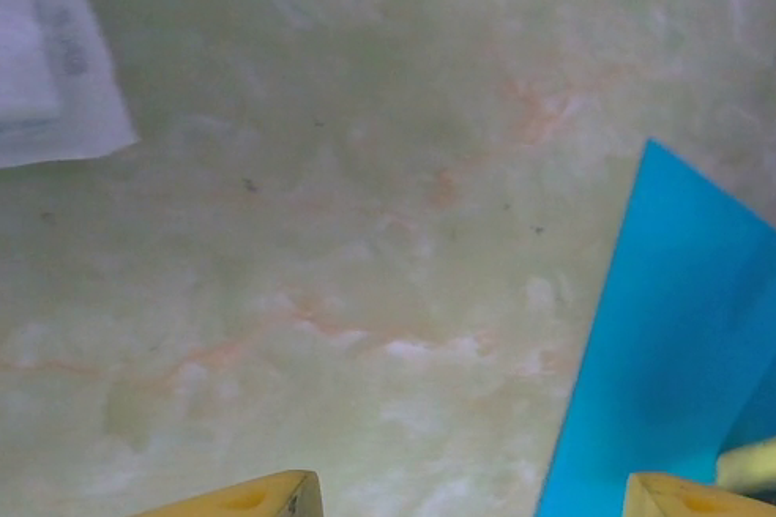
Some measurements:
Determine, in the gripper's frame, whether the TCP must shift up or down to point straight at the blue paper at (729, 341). For pointing at the blue paper at (729, 341), the required vertical shift in the gripper frame is down.
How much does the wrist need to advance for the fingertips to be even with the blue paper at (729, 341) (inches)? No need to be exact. Moving straight along its axis, the tool tip reaches the level of the blue paper at (729, 341) after 7 in.
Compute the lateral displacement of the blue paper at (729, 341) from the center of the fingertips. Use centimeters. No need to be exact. Compared with the fingertips, the blue paper at (729, 341) sits off to the side by 12 cm right.
